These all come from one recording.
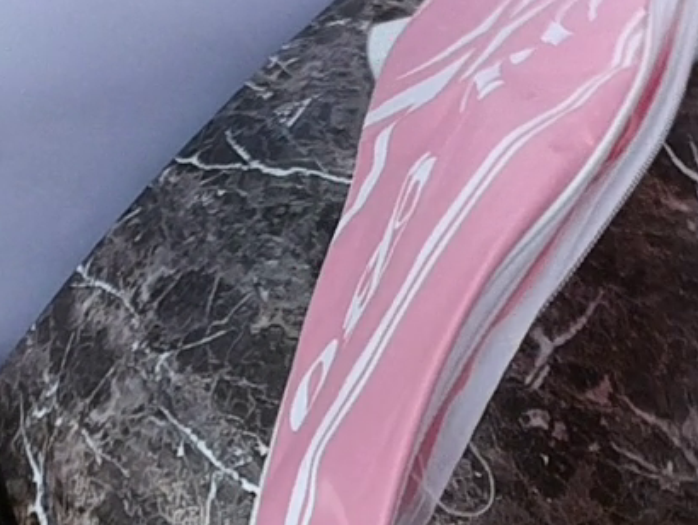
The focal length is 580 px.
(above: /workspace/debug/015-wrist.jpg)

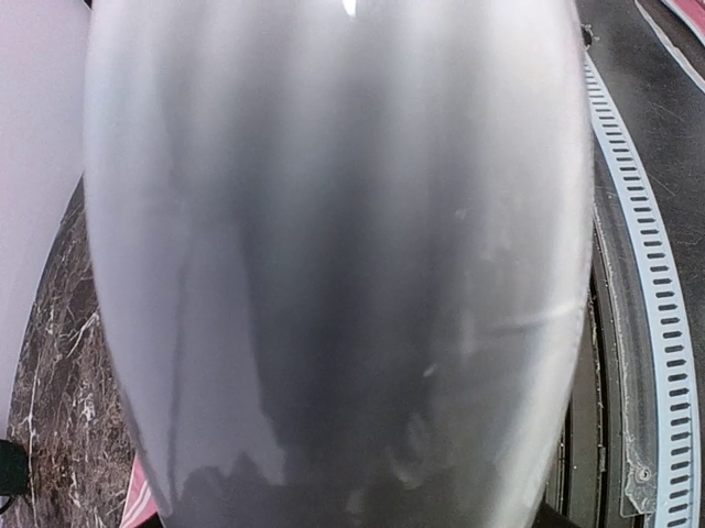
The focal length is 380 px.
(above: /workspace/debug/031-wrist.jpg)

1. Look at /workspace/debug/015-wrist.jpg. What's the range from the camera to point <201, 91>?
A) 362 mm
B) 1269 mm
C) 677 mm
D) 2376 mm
C) 677 mm
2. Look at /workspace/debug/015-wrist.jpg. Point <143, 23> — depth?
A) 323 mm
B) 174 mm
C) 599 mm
C) 599 mm
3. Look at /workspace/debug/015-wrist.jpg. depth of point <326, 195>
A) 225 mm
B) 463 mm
B) 463 mm
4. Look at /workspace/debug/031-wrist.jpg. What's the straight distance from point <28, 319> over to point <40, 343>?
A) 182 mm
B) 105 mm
B) 105 mm
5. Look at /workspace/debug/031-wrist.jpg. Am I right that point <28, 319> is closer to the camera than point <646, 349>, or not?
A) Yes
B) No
B) No
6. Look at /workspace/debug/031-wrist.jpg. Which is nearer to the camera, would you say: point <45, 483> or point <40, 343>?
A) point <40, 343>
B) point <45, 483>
B) point <45, 483>
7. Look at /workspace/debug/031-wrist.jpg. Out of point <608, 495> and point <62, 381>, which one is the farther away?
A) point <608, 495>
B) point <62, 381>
B) point <62, 381>
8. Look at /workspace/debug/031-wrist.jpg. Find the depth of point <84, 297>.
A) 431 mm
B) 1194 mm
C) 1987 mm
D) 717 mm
A) 431 mm
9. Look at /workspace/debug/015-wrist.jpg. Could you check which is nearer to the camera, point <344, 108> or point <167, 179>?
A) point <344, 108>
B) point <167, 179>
A) point <344, 108>
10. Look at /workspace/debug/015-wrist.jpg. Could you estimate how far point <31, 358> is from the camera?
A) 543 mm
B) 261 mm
A) 543 mm
